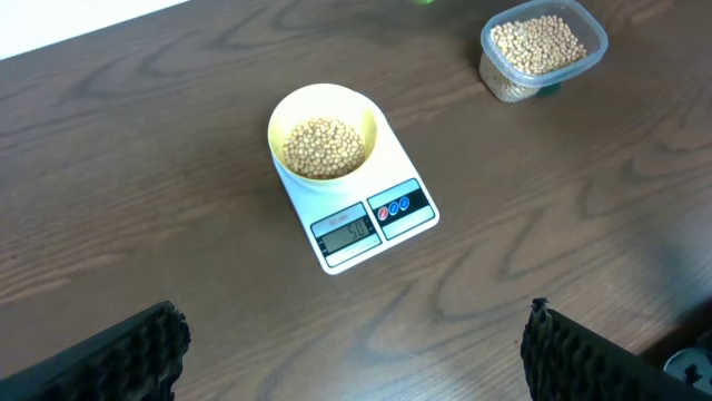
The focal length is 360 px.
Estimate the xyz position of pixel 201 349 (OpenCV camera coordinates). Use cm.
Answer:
(-16.6, 15.7, 38.0)

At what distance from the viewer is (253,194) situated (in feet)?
1.460

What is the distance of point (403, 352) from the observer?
1.278 ft

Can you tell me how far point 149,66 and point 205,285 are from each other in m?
0.326

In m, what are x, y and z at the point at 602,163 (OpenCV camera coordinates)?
(0.330, -0.051, 0.486)

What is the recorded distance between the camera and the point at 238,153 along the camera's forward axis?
46.4 centimetres

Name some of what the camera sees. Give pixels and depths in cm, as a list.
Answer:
- bowl (324,91): 40.7 cm
- beans (323,147): 41.8 cm
- scale (306,217): 41.5 cm
- tub (597,45): 47.2 cm

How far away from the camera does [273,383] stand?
0.373 m

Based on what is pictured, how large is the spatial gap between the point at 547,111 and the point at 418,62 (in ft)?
0.647

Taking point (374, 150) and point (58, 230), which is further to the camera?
point (58, 230)

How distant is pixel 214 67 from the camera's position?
0.509 meters

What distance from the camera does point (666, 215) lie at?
0.463 m

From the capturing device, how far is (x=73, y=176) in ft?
1.448

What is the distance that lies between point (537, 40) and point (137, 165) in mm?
555

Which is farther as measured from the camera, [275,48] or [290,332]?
[275,48]

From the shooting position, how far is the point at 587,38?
1.595 feet

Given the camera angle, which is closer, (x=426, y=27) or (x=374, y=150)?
(x=374, y=150)

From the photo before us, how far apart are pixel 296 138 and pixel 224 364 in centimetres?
25.6
